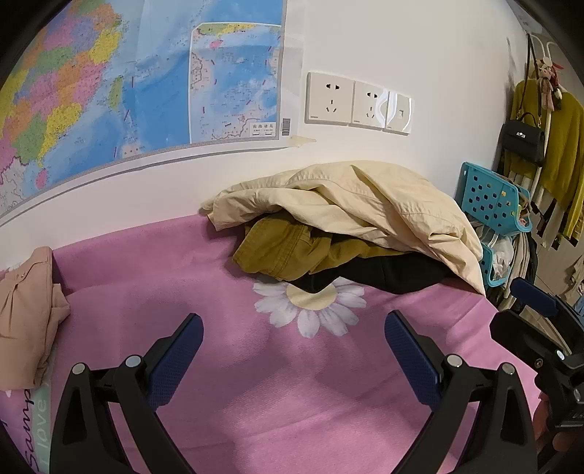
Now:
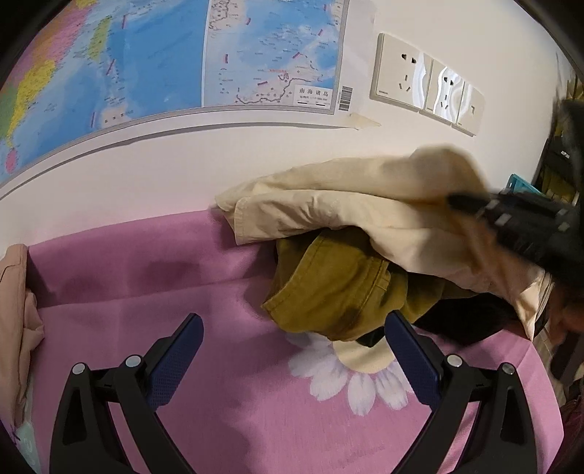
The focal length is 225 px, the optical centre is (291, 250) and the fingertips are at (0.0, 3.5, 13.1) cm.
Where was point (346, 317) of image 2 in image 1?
[282, 259]
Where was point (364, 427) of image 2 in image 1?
[311, 346]
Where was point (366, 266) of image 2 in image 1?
[293, 229]
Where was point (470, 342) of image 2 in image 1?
[405, 291]
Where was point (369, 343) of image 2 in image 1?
[312, 289]
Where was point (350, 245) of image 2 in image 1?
[283, 220]
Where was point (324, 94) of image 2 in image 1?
[270, 126]
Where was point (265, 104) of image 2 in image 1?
[231, 138]
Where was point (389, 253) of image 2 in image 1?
[304, 220]
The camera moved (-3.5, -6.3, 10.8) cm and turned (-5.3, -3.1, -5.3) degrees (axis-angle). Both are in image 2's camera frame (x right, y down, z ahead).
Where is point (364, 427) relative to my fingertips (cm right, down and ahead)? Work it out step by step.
In image 1: (311, 346)
Lens distortion: too large to triangulate
Depth by eye ≈ 14.0 cm
Right of the camera ≈ 6.2 cm
Down from the camera ≈ 15.1 cm
Offset = (right, down, depth) - fingertips = (6.2, 15.1, 14.0) - (0.0, 3.5, 13.1) = (6.2, 11.6, 0.9) cm
Between the fingers? no
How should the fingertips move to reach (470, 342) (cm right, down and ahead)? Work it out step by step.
In image 1: (405, 291)
Lens distortion: too large to triangulate
Depth by eye ≈ 18.9 cm
Right of the camera ≈ 21.5 cm
Down from the camera ≈ 11.0 cm
Offset = (right, down, depth) - fingertips = (21.5, 11.0, 18.9) - (0.0, 3.5, 13.1) = (21.5, 7.5, 5.8) cm
Between the fingers? no
